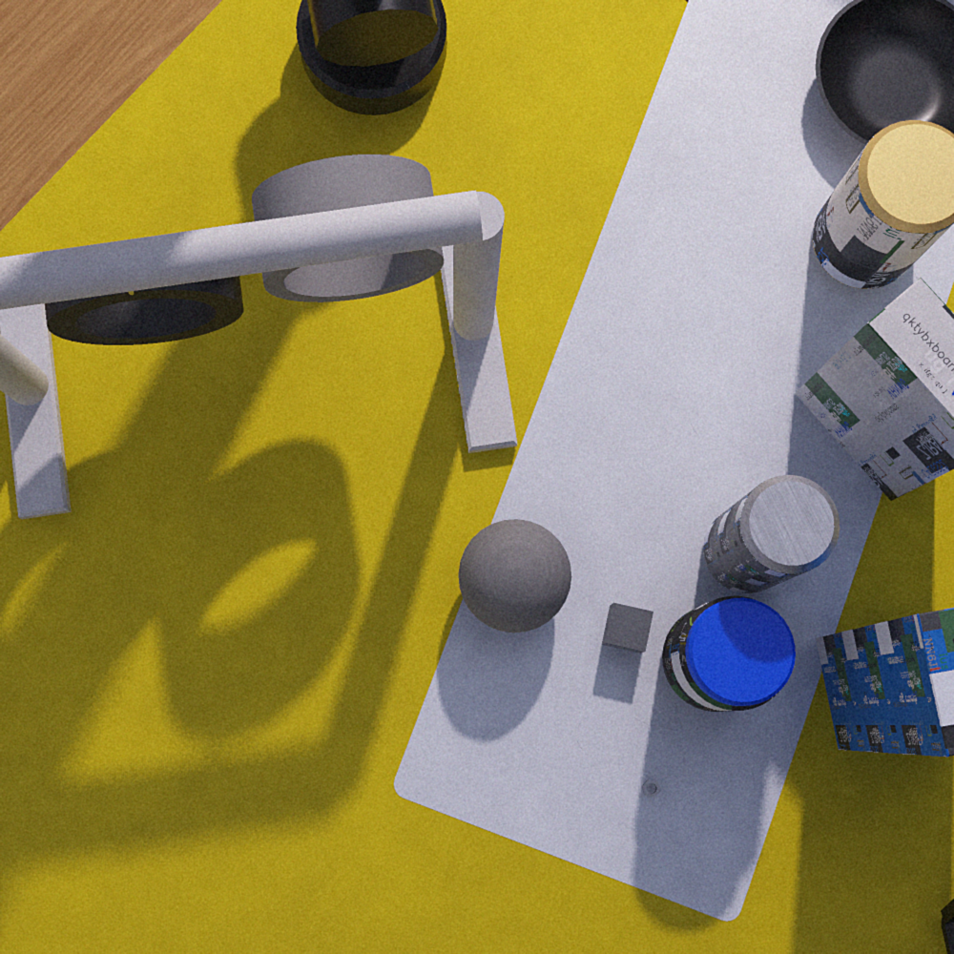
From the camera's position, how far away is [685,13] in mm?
1016

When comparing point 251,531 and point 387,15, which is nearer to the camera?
point 387,15

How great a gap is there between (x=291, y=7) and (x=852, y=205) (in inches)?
15.11

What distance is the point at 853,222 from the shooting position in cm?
90.5

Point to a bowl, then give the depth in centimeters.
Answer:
[888, 65], 100.8 centimeters

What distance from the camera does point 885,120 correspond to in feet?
3.288

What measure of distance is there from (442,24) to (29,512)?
0.393 meters

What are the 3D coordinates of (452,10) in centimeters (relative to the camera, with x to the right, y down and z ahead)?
(-1.6, -30.2, 101.4)

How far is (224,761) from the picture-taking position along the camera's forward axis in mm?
938

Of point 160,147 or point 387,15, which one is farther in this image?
point 160,147

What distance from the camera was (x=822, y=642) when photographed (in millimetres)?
937

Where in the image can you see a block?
[627, 628]

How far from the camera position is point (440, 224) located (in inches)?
29.80

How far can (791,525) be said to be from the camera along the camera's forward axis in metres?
0.829

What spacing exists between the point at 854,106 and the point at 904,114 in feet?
0.107

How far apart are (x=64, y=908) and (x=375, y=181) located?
464 mm

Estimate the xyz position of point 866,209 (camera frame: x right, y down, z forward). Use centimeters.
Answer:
(21.8, -15.0, 87.8)

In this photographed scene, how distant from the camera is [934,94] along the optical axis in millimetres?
1005

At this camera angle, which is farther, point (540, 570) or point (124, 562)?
point (124, 562)
